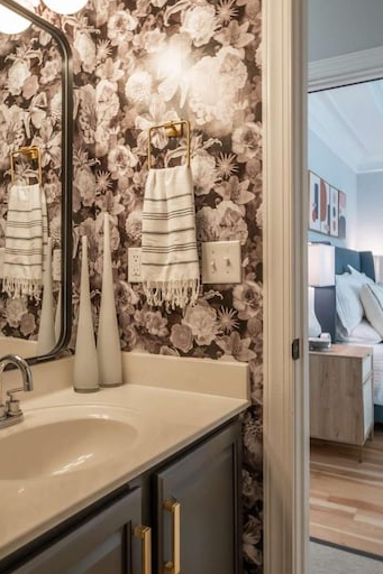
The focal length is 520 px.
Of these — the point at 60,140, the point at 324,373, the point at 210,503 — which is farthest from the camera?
the point at 324,373

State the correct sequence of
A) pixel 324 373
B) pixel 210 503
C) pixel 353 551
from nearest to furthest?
1. pixel 210 503
2. pixel 353 551
3. pixel 324 373

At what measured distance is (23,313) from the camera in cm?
155

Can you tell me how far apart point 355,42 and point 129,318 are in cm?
180

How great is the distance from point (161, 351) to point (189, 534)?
1.94 feet

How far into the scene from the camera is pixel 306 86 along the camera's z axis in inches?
61.4

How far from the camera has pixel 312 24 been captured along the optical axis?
2.51 m

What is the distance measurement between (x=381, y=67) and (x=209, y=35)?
1283mm

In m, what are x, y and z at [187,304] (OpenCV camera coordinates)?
(-0.02, 0.05, 1.65)

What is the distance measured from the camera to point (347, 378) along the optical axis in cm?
330

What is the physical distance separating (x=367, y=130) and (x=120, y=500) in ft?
17.5

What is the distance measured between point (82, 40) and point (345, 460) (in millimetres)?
2781

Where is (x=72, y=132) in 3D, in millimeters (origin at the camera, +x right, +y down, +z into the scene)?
(-401, -517, 1707)

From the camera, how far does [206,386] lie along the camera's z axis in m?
1.61

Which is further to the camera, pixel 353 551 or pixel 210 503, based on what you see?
pixel 353 551

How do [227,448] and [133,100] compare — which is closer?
[227,448]

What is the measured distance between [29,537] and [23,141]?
1.15 metres

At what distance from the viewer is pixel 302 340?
1570 mm

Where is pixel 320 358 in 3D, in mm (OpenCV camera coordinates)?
(789, 440, 3364)

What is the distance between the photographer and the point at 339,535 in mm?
2402

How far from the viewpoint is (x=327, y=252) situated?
146 inches

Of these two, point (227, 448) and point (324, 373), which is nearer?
point (227, 448)

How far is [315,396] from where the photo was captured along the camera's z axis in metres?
3.40
